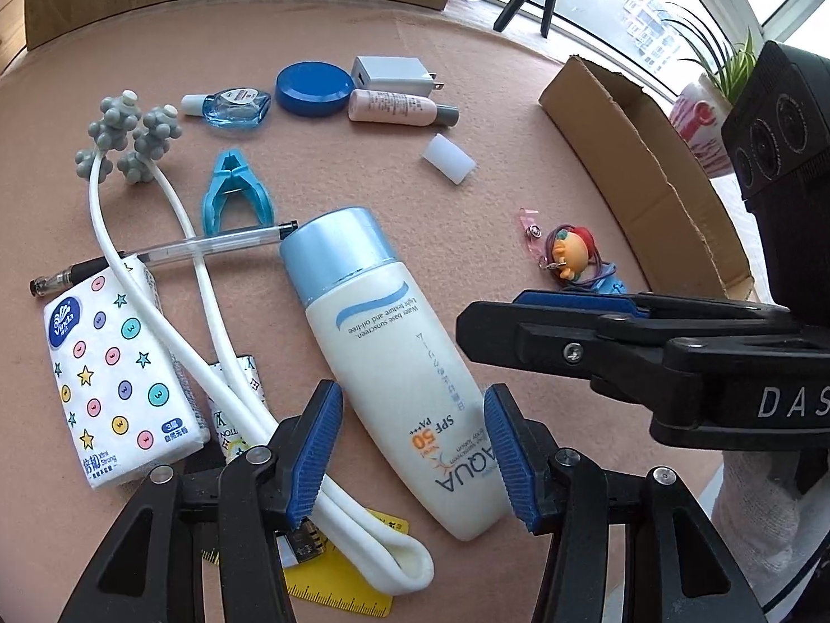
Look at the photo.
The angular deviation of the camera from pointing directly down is 27 deg.
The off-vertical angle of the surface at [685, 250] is 4 deg.
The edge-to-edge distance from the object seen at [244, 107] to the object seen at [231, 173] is 20 millimeters.
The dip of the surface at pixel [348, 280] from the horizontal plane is 19 deg.
